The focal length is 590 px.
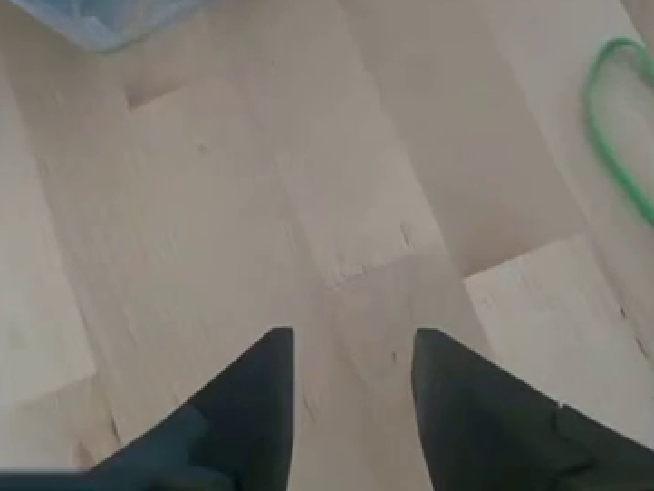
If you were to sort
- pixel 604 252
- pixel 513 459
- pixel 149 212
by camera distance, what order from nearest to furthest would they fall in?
pixel 513 459
pixel 604 252
pixel 149 212

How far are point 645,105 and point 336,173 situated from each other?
0.370ft

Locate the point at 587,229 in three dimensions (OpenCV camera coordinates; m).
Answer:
(0.091, -0.006, 0.211)

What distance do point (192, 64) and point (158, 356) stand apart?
118 millimetres

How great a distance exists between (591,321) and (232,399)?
0.17 meters

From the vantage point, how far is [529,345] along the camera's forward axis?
0.20 metres

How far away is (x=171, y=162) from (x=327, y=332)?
9.2 cm

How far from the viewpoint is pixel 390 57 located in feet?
0.76

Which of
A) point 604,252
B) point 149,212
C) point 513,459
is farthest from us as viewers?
point 149,212

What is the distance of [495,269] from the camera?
212mm

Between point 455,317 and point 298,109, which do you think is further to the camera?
point 298,109

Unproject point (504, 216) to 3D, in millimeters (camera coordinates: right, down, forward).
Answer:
(63, -10, 215)

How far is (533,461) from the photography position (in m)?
0.06

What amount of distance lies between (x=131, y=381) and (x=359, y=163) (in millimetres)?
120

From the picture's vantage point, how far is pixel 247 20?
24.2cm

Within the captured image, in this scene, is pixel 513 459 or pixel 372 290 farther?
pixel 372 290

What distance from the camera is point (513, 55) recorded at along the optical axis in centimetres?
22.6

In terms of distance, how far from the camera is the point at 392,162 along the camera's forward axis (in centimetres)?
22.4

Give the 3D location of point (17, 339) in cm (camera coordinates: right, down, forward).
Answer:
(-12.4, 3.8, 22.7)

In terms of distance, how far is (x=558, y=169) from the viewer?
216mm

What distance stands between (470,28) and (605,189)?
0.258 ft

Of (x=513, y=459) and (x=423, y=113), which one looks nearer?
(x=513, y=459)

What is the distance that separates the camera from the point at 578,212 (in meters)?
0.21
